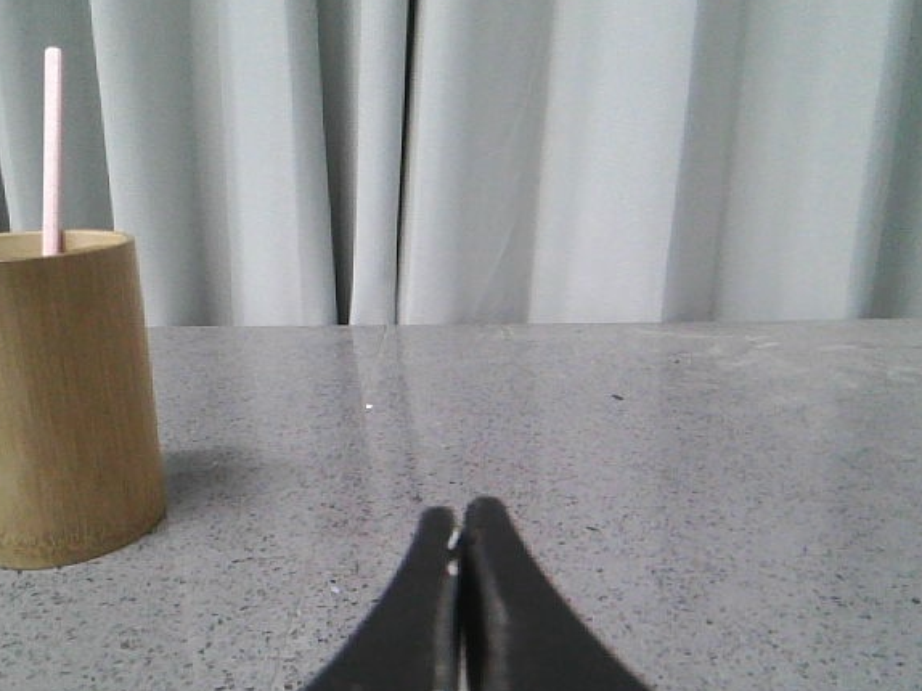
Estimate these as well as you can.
If detections are sorted by top-left-origin y in ascending order, which comes first, the cylinder located at x=47, y=394 or the chopstick located at x=53, y=150?
=> The chopstick
To centre the cylinder located at x=47, y=394 in the next shot, should the wrist yaw left or right?
=> Left
To get the chopstick located at x=53, y=150 out of the picture by the longest sideways route, do I slide it right or left?
=> Right
If the cylinder located at x=47, y=394 were pushed directly away from the centre of the photo, which way would it move in the image, left or right?
=> Left
If the gripper slid straight sideways into the chopstick located at x=53, y=150, which side of the chopstick located at x=53, y=150, as the camera sees it, would take the hit, left or right?
=> Right
